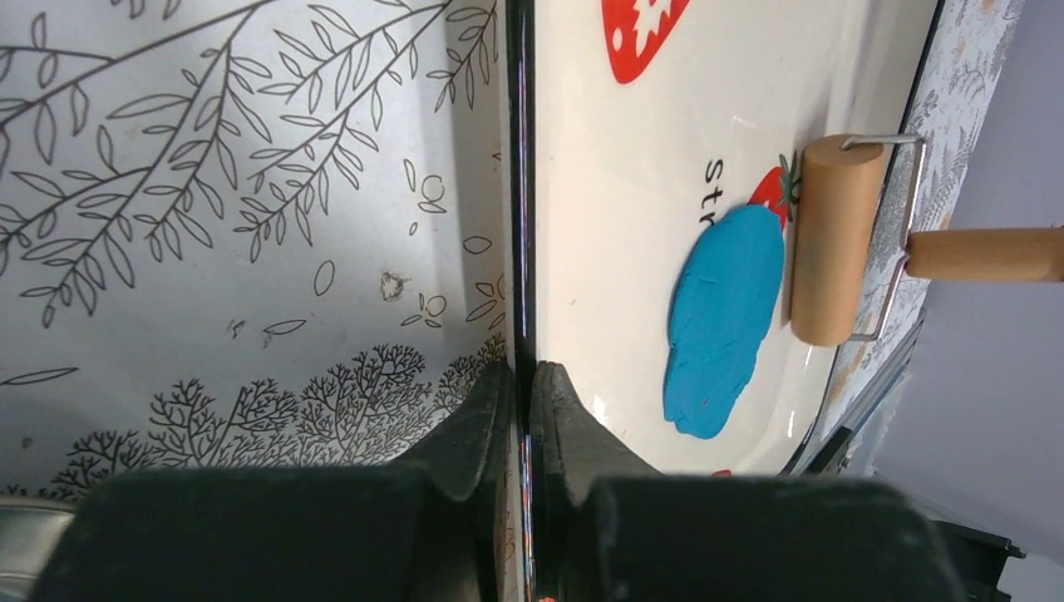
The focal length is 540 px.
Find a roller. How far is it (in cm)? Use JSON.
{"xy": [988, 256], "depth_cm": 23.3}
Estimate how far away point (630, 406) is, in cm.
20.9
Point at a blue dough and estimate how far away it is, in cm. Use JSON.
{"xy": [733, 270], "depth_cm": 22.4}
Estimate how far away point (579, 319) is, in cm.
16.7
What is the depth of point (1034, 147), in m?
0.485
